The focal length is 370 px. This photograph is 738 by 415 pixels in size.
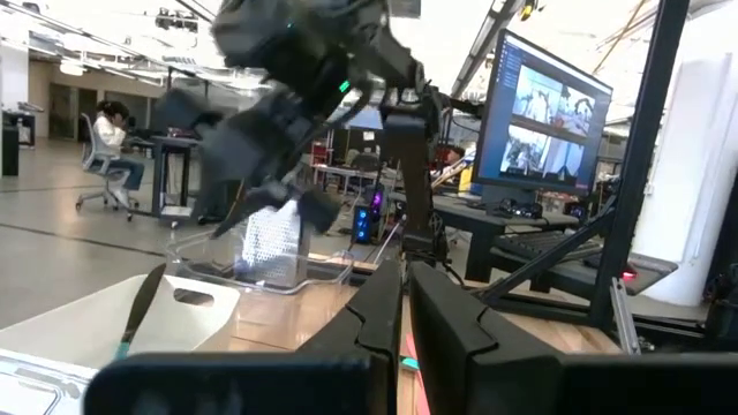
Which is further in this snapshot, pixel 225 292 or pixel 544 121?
pixel 544 121

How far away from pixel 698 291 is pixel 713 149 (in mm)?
1176

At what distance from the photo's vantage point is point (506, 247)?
86.2 centimetres

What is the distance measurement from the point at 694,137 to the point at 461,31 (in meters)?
2.193

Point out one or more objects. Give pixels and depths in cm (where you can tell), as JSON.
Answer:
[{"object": "seated person", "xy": [113, 145]}, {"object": "monitor", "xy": [542, 121], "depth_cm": 103.2}]

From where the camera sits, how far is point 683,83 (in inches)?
116.70

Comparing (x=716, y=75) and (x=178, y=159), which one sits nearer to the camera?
(x=716, y=75)

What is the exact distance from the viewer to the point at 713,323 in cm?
67.3

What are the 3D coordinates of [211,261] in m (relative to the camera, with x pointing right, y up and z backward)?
(-0.248, -0.077, -0.575)

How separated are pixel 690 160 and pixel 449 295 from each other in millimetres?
3889

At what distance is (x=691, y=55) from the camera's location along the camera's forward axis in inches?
115.16

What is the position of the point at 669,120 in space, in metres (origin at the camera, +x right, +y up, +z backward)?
(2.441, 0.744, -3.034)

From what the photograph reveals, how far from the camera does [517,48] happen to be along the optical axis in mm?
911

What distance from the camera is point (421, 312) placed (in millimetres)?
90

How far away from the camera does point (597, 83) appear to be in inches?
45.82

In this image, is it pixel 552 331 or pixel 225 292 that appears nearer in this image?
pixel 225 292

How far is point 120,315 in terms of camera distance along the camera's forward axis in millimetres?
413

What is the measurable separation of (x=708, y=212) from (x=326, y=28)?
3.807 metres
